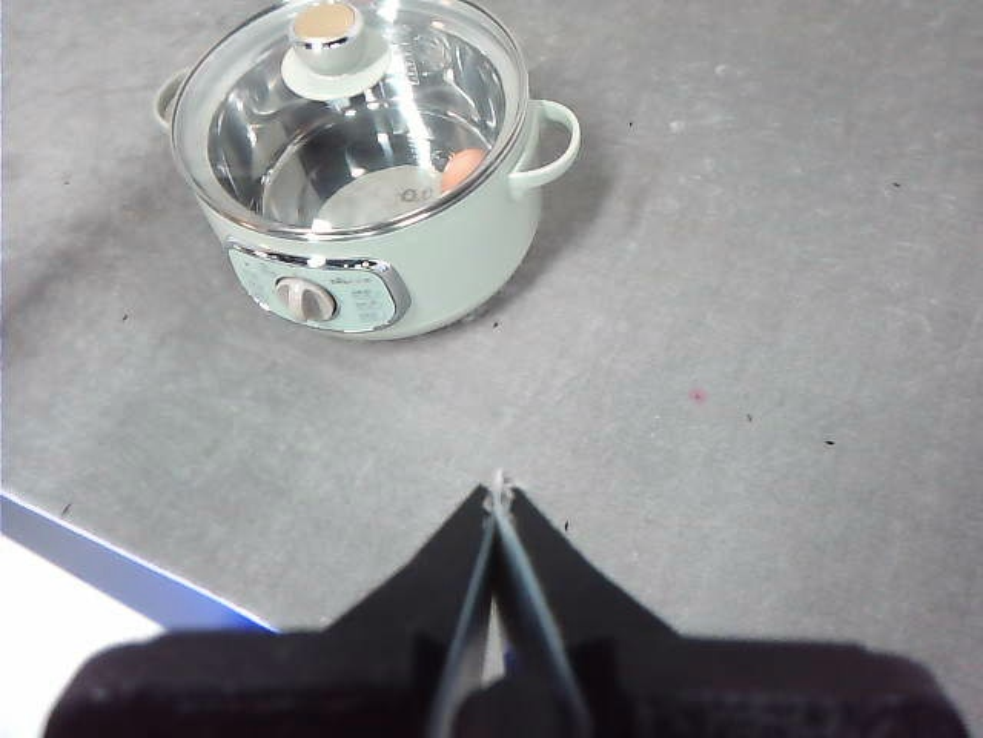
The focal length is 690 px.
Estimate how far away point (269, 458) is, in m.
0.487
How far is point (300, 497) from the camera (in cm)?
47.2
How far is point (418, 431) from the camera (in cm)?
48.9
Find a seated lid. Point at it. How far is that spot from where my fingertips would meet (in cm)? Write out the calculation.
Where the fingertips would meet: at (503, 500), depth ≈ 13.4 cm
Seated lid: at (350, 114), depth ≈ 54.0 cm
Forward = object depth - fingertip depth = 54.0 - 13.4 = 40.6 cm
Right of the fingertips ≈ -11.9 cm
Down from the fingertips ≈ -22.2 cm
Straight-line distance = sqrt(forward^2 + right^2 + down^2) = sqrt(40.6^2 + (-11.9)^2 + (-22.2)^2) = 47.8 cm
